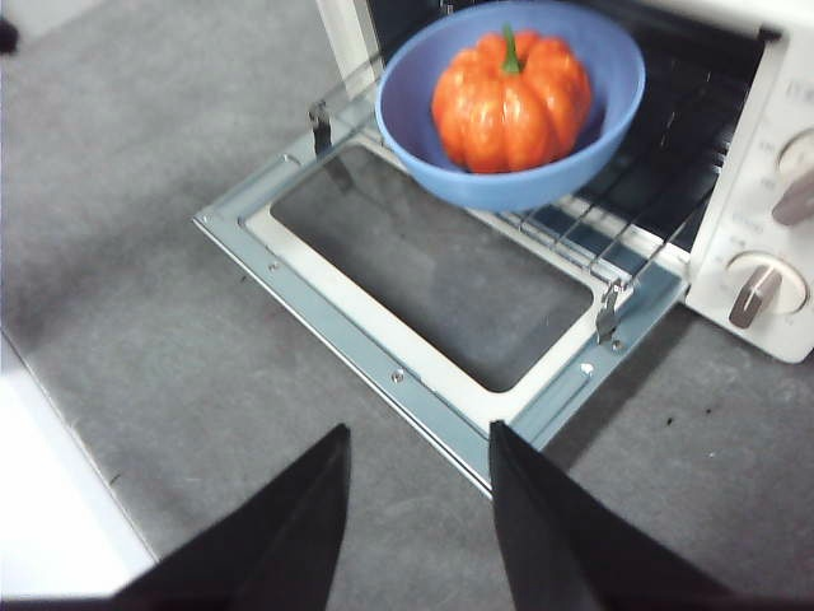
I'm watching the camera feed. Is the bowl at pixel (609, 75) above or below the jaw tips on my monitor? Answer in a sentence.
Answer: The bowl at pixel (609, 75) appears above the jaw tips in the photo.
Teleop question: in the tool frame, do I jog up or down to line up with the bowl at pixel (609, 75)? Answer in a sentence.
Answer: You'd move up.
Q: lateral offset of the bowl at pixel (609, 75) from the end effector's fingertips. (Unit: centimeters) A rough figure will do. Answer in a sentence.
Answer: That's 10 centimetres to the right.
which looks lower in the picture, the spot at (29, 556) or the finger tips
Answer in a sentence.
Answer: In the picture, the spot at (29, 556) appears lower than the finger tips.
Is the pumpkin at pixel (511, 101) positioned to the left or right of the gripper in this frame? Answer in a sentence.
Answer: The answer is right.
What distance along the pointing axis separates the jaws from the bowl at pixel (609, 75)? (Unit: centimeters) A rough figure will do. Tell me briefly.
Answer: Around 21 centimetres to go.
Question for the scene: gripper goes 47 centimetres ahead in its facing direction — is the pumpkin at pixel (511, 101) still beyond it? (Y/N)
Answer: N
